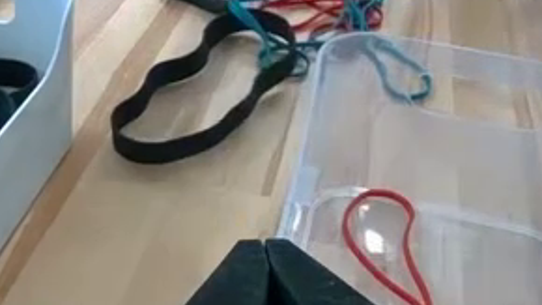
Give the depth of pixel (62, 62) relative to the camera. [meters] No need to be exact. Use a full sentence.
In this image, the depth of pixel (62, 62) is roughly 0.26 meters.
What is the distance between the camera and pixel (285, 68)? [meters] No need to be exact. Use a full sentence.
The picture puts pixel (285, 68) at a depth of 0.36 meters.
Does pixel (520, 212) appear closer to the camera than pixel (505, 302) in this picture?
Nope.
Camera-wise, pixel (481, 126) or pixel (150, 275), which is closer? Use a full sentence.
Of pixel (481, 126) and pixel (150, 275), the camera is closer to pixel (150, 275).
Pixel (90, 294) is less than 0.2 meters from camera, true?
Nope.
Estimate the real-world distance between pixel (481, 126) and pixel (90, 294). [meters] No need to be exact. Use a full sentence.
Taking depth into account, pixel (481, 126) and pixel (90, 294) are 0.23 meters apart.
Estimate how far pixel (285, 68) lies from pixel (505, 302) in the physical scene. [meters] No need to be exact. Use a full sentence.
As the crow flies, pixel (505, 302) to pixel (285, 68) is 0.18 meters.
